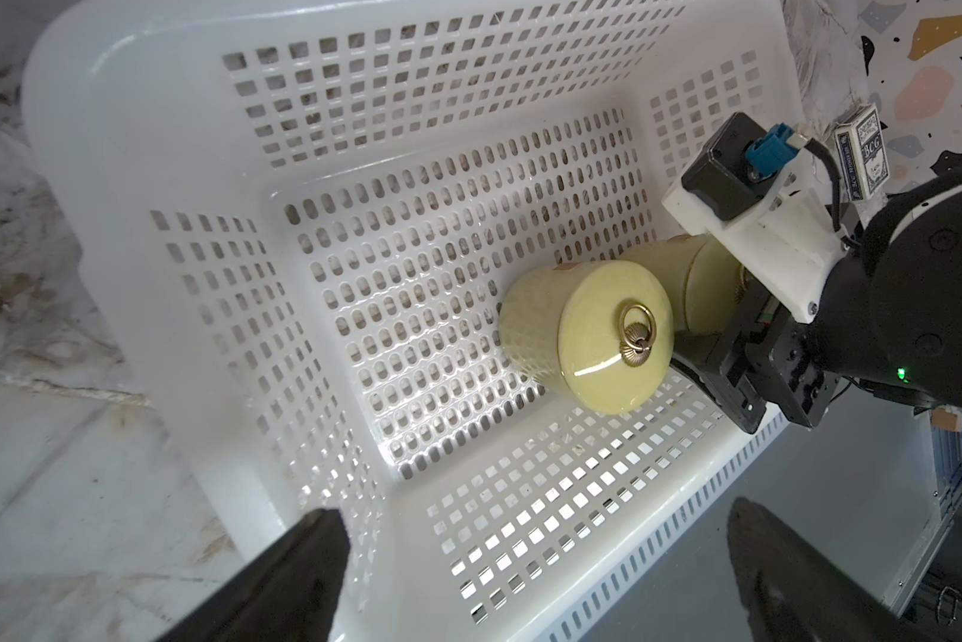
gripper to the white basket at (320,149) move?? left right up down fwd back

Left 10.7 cm / up 6.0 cm / forward 14.5 cm

